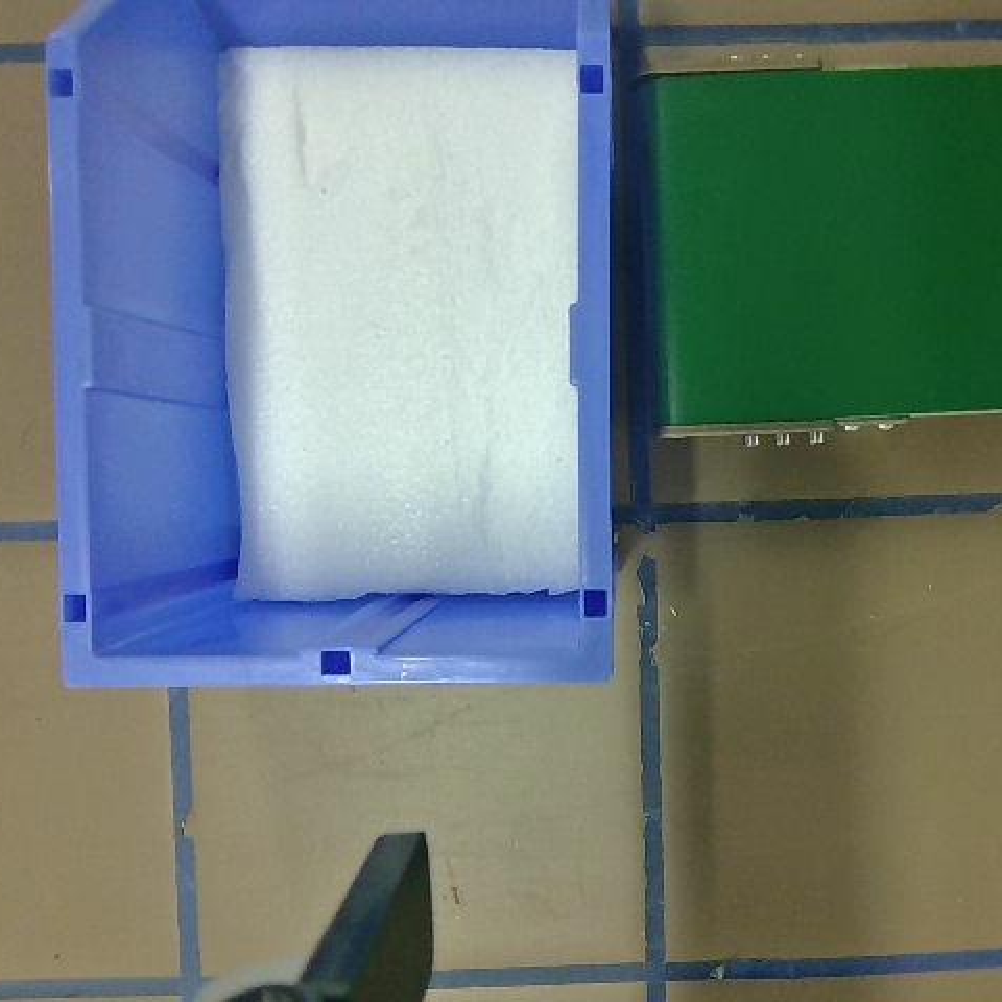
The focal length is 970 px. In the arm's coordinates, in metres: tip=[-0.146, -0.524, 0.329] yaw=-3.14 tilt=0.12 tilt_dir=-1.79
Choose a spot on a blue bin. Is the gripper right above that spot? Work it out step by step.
Blue bin: pixel (147, 470)
Going straight down, the gripper lands at: (656, 619)
Error right in the image ~ -0.209 m
Error up in the image ~ 0.076 m
Image right, in the arm's axes = (cos(yaw), sin(yaw)) = (cos(-3.14), sin(-3.14)) = (-1.000, -0.002)
Image up, in the arm's axes = (-sin(yaw), cos(yaw)) = (0.002, -1.000)
Move = error right * image right + error up * image up = -0.209 * (-1.000, -0.002) + 0.076 * (0.002, -1.000) = (0.209, -0.076) m
Goal = tip + move = (-0.146, -0.524) + (0.209, -0.076) = (0.063, -0.600) m
Length of the move = sqrt(0.209**2 + (-0.076)**2) = 0.222 m
Lined up (within 0.02 m)? 0.222 >= 0.02, so no
